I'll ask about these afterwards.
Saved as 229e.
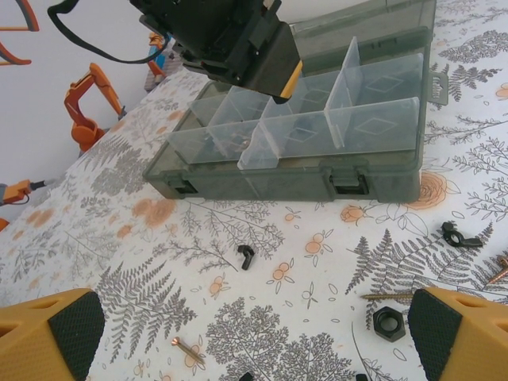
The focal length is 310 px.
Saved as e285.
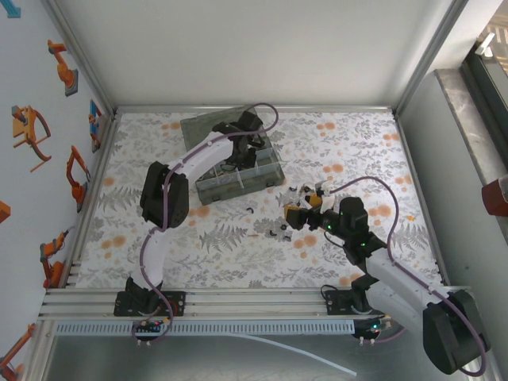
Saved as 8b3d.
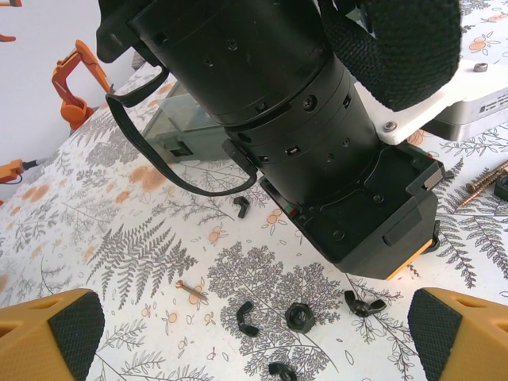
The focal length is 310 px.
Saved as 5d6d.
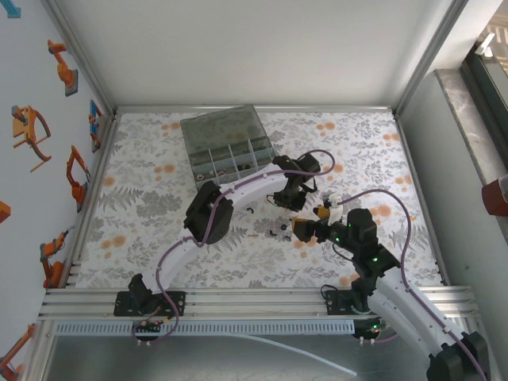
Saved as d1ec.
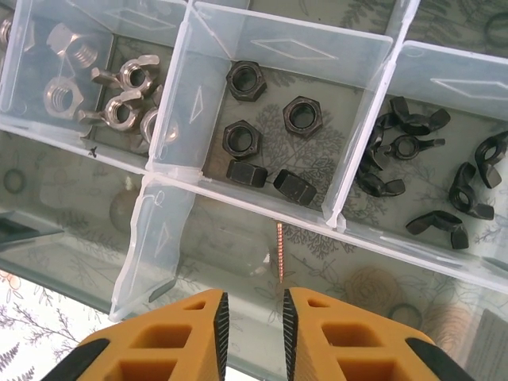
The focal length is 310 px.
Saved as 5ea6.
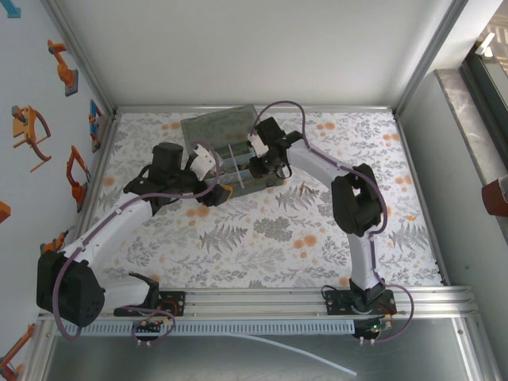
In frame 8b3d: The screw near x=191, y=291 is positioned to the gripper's left.
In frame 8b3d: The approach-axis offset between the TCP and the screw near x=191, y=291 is 13 centimetres.
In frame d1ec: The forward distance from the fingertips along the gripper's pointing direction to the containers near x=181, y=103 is 6 centimetres.
